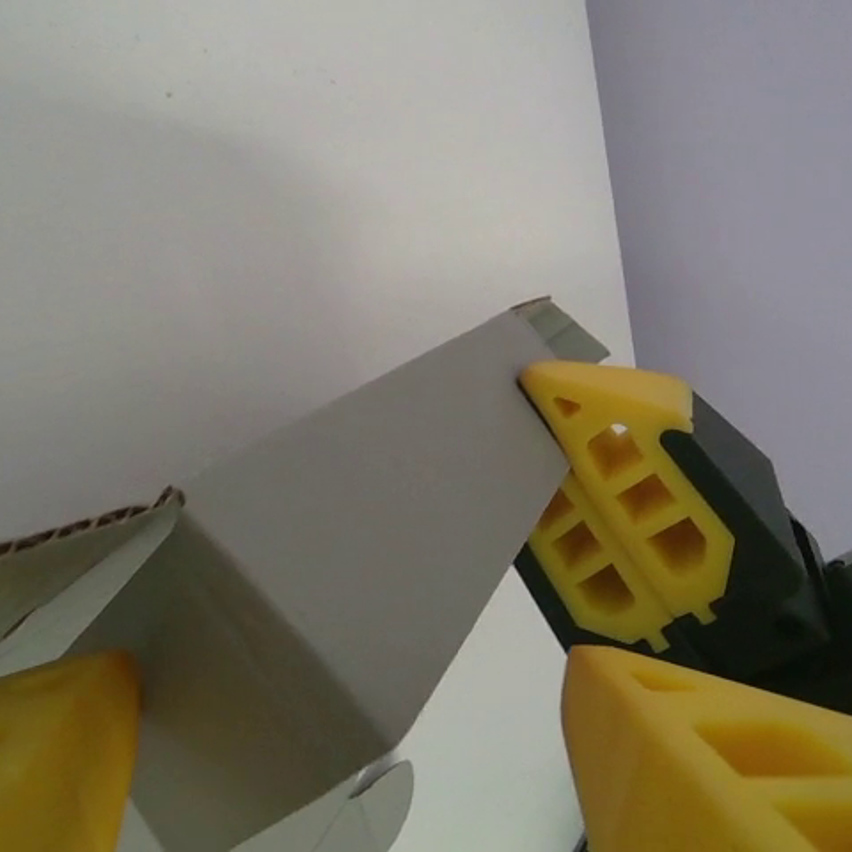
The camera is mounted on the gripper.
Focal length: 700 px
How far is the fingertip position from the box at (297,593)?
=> about 1.7 centimetres
